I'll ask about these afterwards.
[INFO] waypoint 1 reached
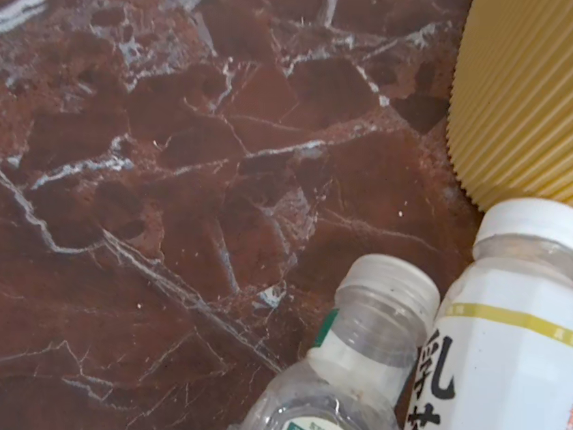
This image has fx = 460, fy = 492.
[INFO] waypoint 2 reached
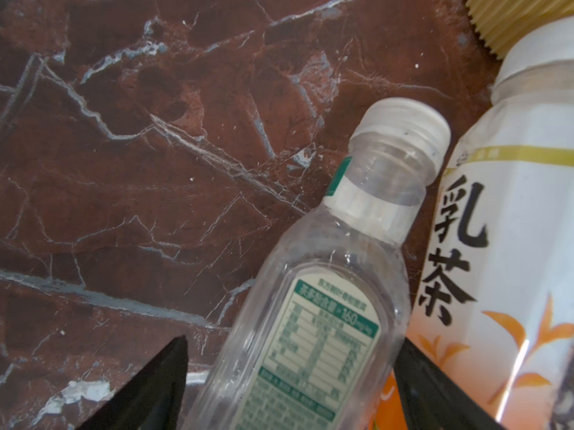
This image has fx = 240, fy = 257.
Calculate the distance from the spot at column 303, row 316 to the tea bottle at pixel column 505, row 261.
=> approx 0.070 metres
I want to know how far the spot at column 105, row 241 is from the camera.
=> I'd say 0.145 metres.
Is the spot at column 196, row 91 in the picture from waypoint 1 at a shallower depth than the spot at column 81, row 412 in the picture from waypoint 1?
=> no
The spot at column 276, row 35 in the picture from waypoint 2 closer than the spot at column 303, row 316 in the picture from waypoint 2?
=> no
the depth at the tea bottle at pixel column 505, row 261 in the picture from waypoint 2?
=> Its depth is about 0.081 metres.
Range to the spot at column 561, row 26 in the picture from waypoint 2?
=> Its depth is about 0.089 metres.
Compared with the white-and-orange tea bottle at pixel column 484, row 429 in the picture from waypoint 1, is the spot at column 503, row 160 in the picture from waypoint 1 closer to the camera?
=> no
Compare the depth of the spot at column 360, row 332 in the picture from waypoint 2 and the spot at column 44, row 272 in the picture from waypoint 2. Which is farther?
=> The spot at column 44, row 272 in the picture from waypoint 2 is deeper.
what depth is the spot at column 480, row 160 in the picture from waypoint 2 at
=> Roughly 0.090 metres.
